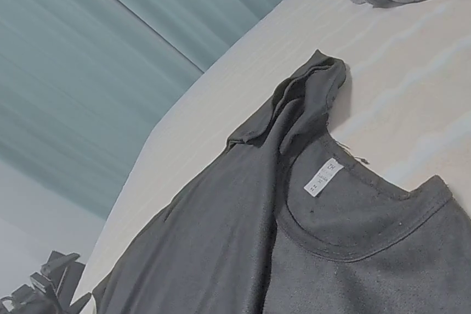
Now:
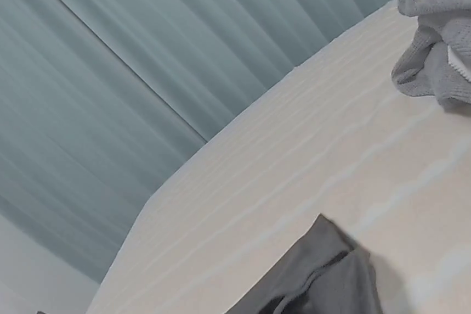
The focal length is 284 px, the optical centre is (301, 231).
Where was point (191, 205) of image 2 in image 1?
[197, 110]
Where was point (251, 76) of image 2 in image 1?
[244, 8]
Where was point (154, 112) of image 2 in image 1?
[154, 48]
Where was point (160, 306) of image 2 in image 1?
[179, 167]
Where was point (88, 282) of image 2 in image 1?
[95, 219]
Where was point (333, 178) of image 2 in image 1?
[301, 56]
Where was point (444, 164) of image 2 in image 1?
[363, 32]
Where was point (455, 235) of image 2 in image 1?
[359, 59]
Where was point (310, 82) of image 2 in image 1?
[295, 7]
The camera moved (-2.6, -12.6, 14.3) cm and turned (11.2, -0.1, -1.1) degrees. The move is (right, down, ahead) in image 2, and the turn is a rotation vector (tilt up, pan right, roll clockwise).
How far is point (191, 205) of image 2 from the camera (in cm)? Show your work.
In image 1: (197, 110)
Lens distortion: too large to triangulate
Depth ~ 59.2 cm
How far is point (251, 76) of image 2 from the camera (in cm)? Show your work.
In image 1: (244, 8)
Lens distortion: too large to triangulate
Depth ~ 122.2 cm
